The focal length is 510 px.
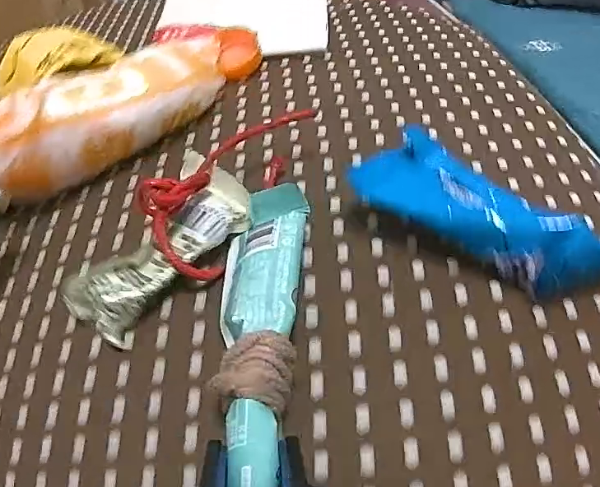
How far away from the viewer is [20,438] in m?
0.133

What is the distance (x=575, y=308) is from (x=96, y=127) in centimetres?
18.8

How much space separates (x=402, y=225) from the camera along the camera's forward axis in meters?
0.174

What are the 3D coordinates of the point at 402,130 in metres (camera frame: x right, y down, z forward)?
(0.044, -0.049, 0.212)

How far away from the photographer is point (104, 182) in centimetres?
21.3

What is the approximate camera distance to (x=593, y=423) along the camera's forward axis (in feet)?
0.388

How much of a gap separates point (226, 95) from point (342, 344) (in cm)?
15.3

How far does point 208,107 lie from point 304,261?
4.14 inches

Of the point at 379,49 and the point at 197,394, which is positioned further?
the point at 379,49

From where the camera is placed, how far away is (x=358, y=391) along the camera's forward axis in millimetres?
134

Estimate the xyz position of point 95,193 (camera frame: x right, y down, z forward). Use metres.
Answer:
(-0.088, -0.024, 0.208)

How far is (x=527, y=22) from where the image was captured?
0.909 metres

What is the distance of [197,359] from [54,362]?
0.167ft

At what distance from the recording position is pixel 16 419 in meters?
0.137

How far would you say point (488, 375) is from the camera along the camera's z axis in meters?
0.133

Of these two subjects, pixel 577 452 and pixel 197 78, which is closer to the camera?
pixel 577 452

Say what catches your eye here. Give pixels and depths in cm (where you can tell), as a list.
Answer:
- brown hair tie (254, 368)
- long teal wrapper (262, 265): 15.2 cm
- bright blue wrapper (481, 215): 14.8 cm

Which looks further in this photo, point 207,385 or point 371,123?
point 371,123
